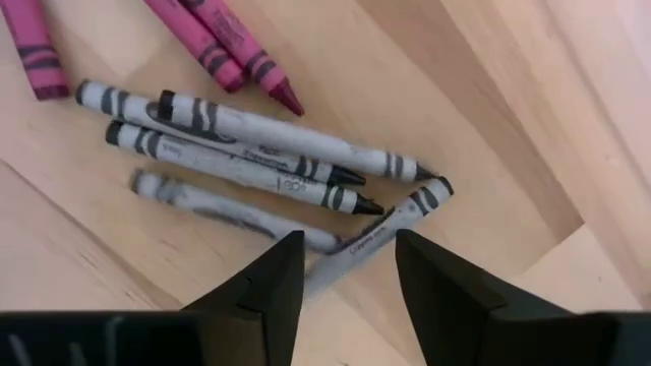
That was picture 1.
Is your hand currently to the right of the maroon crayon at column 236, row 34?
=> yes
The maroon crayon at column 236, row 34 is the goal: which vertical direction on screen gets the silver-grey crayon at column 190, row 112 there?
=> up
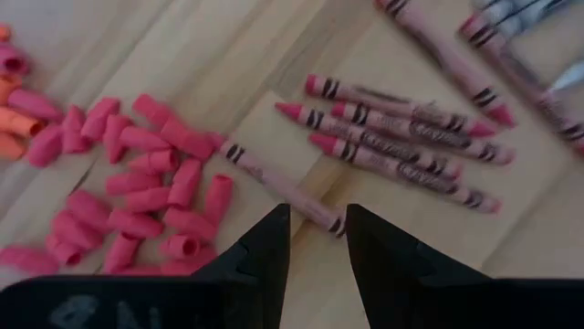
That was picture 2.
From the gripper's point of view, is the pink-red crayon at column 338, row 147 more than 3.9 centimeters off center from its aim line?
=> no
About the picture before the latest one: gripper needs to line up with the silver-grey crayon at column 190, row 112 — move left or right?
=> left
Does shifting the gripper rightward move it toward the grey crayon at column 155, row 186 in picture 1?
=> no
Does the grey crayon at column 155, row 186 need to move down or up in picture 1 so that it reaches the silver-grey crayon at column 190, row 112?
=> up
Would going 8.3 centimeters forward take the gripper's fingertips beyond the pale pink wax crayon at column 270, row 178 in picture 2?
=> yes
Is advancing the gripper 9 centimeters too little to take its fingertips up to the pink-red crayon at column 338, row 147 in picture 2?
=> no
